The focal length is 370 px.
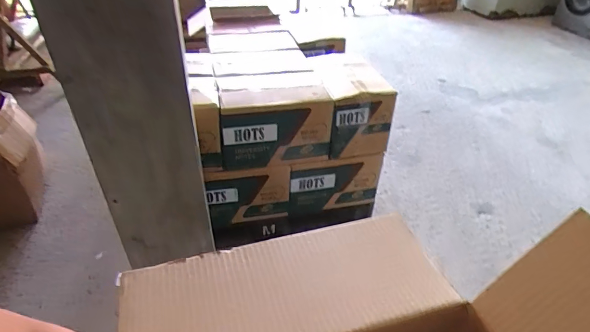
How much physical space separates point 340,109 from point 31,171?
160.7cm

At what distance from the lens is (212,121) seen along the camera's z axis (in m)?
1.380

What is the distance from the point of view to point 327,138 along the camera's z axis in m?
1.525

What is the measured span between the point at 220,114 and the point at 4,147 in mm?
1152

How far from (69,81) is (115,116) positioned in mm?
125

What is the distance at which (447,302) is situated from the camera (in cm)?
46.4

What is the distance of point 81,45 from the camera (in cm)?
81.2

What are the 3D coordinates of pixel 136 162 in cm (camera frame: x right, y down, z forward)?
(-44.3, -0.9, 104.1)

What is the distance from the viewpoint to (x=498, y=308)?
0.431m

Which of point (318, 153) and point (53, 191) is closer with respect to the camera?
point (318, 153)

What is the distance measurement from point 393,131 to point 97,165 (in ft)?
6.527

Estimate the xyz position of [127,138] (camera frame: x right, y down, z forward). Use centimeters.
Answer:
(-44.4, -7.2, 98.8)

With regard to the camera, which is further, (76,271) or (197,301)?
(76,271)

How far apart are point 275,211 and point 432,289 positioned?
130.2 centimetres

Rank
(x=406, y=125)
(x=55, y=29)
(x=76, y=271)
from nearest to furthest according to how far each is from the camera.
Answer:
(x=55, y=29), (x=76, y=271), (x=406, y=125)

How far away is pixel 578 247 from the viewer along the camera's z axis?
0.393 metres

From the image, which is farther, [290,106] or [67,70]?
[290,106]

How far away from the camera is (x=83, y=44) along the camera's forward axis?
2.657ft

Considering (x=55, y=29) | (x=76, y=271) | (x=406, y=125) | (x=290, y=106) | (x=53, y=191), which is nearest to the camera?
(x=55, y=29)

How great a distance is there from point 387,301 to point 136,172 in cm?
83.9

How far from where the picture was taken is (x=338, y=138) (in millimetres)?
1558

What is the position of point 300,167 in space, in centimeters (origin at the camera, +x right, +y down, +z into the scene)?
(2.2, 0.7, 161.7)

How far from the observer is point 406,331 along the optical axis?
455 millimetres
